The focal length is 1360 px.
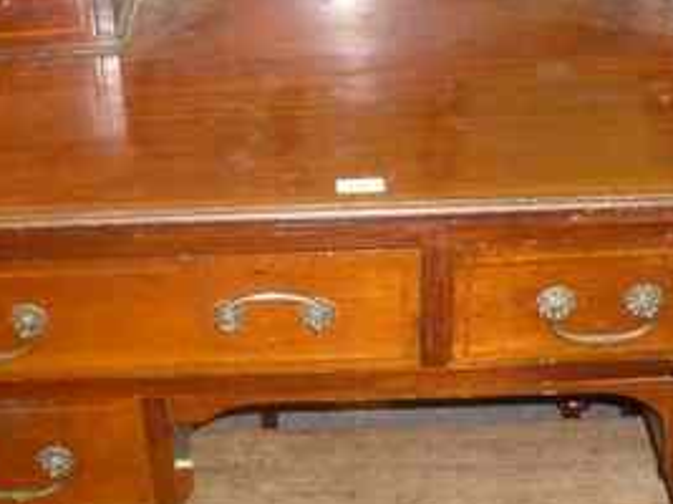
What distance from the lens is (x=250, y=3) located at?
5.84ft

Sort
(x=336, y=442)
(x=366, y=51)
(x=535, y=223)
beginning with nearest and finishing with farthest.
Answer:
(x=535, y=223), (x=366, y=51), (x=336, y=442)

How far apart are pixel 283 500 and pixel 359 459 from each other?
0.44 ft

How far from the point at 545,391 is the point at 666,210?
270 millimetres

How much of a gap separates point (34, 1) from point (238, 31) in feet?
0.83

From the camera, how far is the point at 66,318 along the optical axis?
1.43 m

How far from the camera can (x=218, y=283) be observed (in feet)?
4.62

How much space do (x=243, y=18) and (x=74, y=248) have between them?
19.5 inches

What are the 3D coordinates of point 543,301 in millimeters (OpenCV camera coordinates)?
(218, 52, 1429)

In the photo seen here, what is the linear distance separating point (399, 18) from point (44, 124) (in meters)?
0.48

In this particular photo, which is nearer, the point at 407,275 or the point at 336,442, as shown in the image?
the point at 407,275

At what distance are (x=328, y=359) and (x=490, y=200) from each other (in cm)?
26

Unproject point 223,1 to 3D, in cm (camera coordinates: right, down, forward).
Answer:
(-15, -33, 179)

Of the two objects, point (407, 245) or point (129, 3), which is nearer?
point (407, 245)

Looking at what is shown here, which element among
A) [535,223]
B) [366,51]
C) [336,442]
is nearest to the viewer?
[535,223]

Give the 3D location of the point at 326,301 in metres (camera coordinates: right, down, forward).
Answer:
(-0.01, 0.05, 1.43)

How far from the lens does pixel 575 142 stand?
1.45 metres

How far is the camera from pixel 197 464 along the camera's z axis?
6.57 ft

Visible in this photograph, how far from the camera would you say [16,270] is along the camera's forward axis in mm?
1391

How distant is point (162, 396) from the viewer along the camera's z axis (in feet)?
4.91

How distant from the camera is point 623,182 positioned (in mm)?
1367

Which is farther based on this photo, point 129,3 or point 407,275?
point 129,3

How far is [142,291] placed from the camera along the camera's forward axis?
55.5 inches
